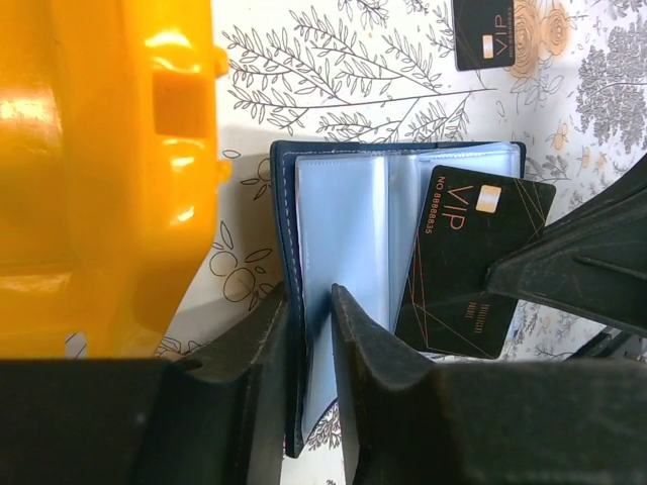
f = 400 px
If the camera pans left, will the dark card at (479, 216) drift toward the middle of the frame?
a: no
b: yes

a

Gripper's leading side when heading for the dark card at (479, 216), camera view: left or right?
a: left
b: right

b

